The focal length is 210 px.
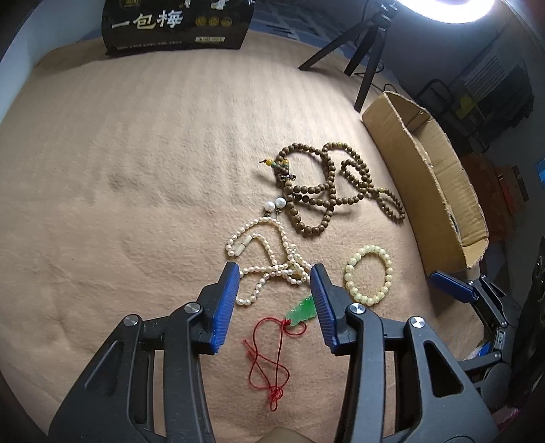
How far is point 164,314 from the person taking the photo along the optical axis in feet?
0.39

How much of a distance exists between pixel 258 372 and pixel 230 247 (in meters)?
0.10

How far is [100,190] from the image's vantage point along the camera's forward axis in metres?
0.13

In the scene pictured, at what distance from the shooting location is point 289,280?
6.12 inches

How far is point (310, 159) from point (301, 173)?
0.02 m

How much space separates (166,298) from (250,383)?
0.09 metres

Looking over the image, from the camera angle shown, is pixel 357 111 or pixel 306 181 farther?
pixel 357 111

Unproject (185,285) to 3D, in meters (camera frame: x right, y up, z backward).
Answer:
(-0.061, -0.049, -0.131)

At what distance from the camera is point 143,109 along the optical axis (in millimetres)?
171

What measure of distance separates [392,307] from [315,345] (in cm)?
9.6

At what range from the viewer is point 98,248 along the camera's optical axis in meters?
0.12

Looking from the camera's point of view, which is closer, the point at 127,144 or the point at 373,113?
the point at 127,144

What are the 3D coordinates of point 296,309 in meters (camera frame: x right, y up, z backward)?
(0.018, -0.072, -0.148)

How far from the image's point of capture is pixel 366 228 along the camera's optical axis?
200 millimetres

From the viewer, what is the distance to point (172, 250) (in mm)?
137

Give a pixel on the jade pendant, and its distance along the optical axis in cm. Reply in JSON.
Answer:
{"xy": [301, 312], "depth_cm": 14.8}

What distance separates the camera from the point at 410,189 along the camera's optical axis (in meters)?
0.22

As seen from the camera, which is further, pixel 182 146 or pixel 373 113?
pixel 373 113
